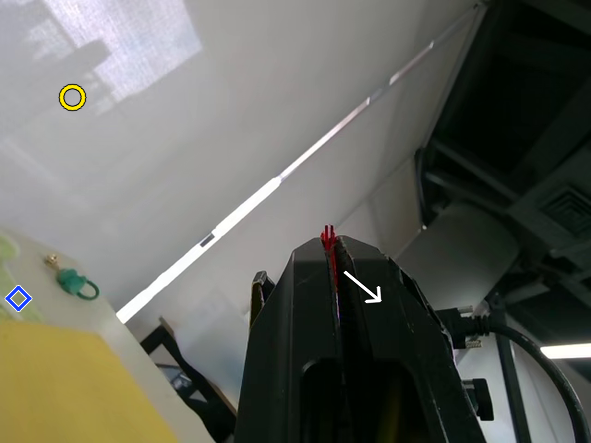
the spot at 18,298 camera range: 46 centimetres
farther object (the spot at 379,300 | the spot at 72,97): the spot at 72,97
